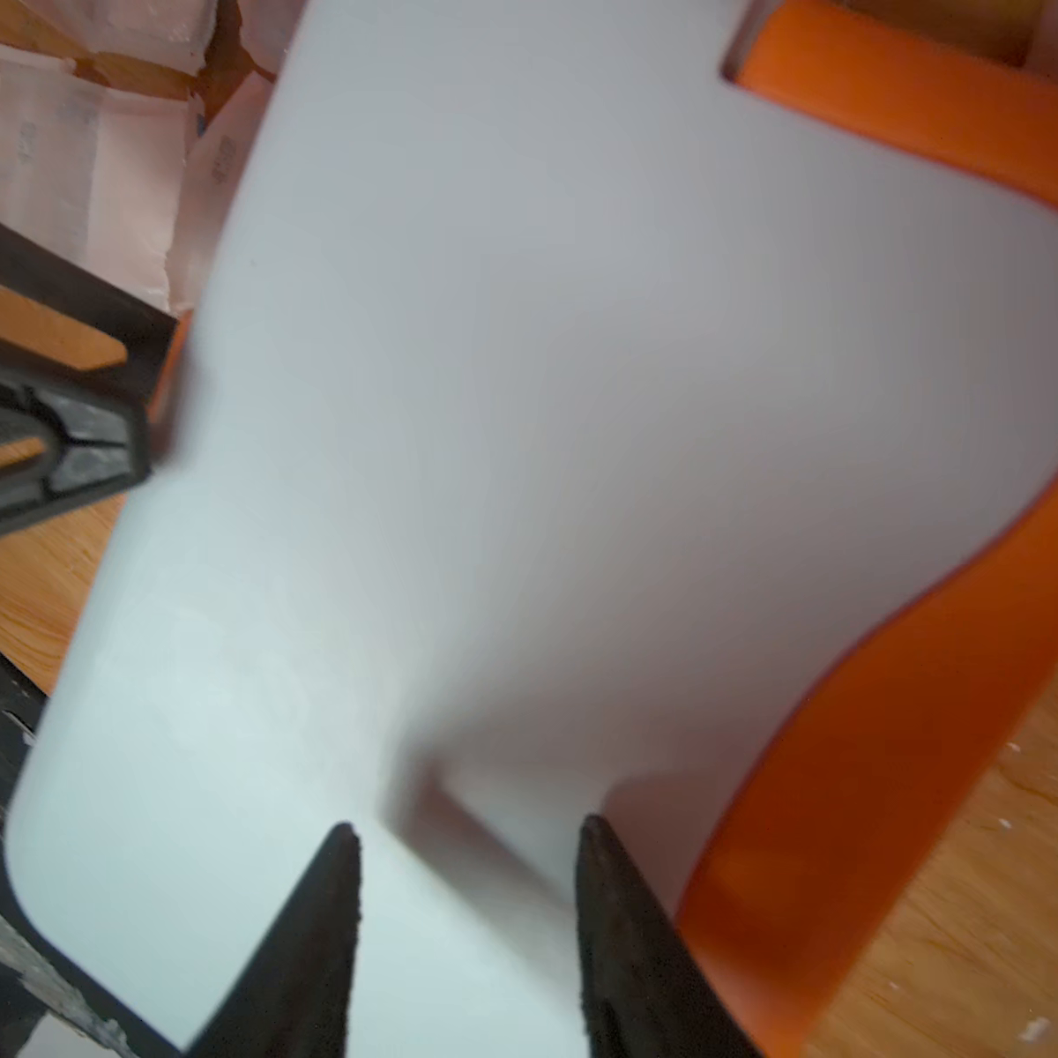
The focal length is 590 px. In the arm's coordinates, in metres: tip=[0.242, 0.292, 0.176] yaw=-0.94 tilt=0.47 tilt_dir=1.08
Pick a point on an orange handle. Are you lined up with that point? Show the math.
Orange handle: pixel (1017, 550)
Spot straight below the gripper: (485, 832)
Error right in the picture ≈ 0.074 m
Error up in the picture ≈ 0.047 m
Picture right, in the arm's axes = (cos(yaw), sin(yaw)) = (cos(-0.94), sin(-0.94)) = (0.590, -0.808)
Picture up, in the arm's axes = (-sin(yaw), cos(yaw)) = (0.808, 0.590)
Move = error right * picture right + error up * picture up = 0.074 * (0.590, -0.808) + 0.047 * (0.808, 0.590) = (0.082, -0.032) m
New position = tip + move = (0.242, 0.292) + (0.082, -0.032) = (0.324, 0.260) m
Distance to move = sqrt(0.082^2 + (-0.032)^2) = 0.088 m
Lined up (within 0.02 m)? 0.088 >= 0.02, so no
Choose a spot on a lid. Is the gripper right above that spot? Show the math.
Lid: pixel (561, 411)
Spot straight below the gripper: (485, 832)
Error right in the picture ≈ 0.013 m
Error up in the picture ≈ 0.066 m
Picture right, in the arm's axes = (cos(yaw), sin(yaw)) = (cos(-0.94), sin(-0.94)) = (0.590, -0.808)
Picture up, in the arm's axes = (-sin(yaw), cos(yaw)) = (0.808, 0.590)
Move = error right * picture right + error up * picture up = 0.013 * (0.590, -0.808) + 0.066 * (0.808, 0.590) = (0.061, 0.028) m
New position = tip + move = (0.242, 0.292) + (0.061, 0.028) = (0.303, 0.320) m
Distance to move = sqrt(0.061^2 + 0.028^2) = 0.067 m
Lined up (within 0.02 m)? 0.067 >= 0.02, so no
